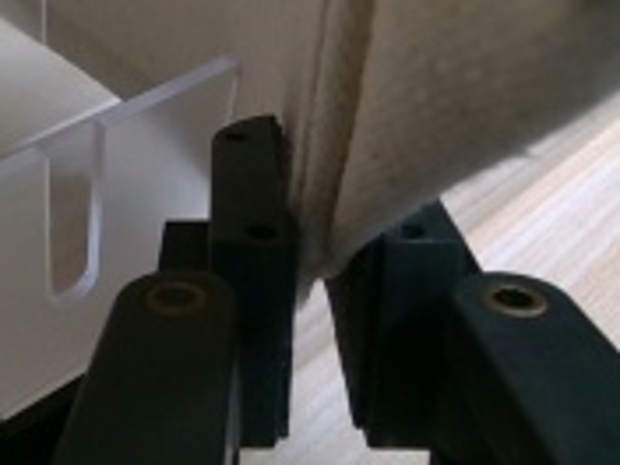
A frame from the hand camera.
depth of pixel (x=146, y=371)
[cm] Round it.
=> around 7 centimeters
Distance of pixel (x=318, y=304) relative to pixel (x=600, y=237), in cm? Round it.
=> around 8 centimeters
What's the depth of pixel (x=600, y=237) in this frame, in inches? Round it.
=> around 8 inches
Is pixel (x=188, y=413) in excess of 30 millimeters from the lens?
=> yes
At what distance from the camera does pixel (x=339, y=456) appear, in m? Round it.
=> around 0.16 meters
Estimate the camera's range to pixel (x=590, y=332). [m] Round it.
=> around 0.07 meters
